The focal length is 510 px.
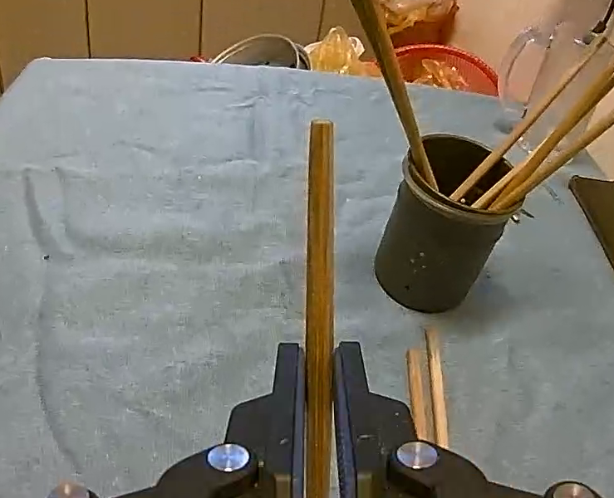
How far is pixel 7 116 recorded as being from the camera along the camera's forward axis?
1.450ft

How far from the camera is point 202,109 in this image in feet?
1.622

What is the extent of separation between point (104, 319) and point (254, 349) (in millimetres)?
98

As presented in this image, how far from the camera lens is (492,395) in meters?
0.308

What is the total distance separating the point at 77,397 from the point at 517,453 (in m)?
0.264

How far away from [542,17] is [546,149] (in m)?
0.739

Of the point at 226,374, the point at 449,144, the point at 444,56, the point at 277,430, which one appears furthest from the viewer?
the point at 444,56

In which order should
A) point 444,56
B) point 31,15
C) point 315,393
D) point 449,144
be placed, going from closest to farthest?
1. point 315,393
2. point 449,144
3. point 444,56
4. point 31,15

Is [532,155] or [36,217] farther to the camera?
[36,217]

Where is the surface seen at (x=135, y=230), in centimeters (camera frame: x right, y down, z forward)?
(-12.7, -1.3, 36.4)

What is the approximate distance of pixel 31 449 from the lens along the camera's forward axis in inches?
9.22

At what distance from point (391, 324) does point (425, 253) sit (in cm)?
5.6

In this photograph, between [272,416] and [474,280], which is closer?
[272,416]

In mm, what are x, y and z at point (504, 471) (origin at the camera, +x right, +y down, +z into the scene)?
(118, 135, 269)

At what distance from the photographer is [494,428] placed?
290mm

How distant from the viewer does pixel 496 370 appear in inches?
12.69

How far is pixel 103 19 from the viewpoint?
136.7 cm

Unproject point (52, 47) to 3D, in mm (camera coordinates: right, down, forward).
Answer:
(-826, -643, 1408)

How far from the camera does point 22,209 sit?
35.9 centimetres

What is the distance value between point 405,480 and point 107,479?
0.216m

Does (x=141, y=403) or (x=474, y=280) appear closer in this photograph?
(x=141, y=403)

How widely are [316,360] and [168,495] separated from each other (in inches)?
2.00

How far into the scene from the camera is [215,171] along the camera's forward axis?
0.427 meters
